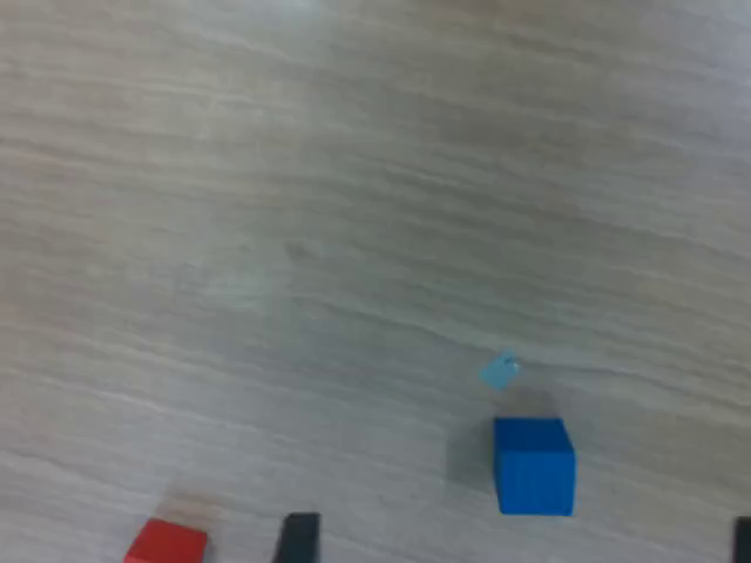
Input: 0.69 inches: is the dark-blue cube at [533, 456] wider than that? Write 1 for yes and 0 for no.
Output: 1
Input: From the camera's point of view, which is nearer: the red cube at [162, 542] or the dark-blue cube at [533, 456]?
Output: The dark-blue cube.
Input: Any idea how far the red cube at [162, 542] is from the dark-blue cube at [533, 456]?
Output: Around 5.9 inches.
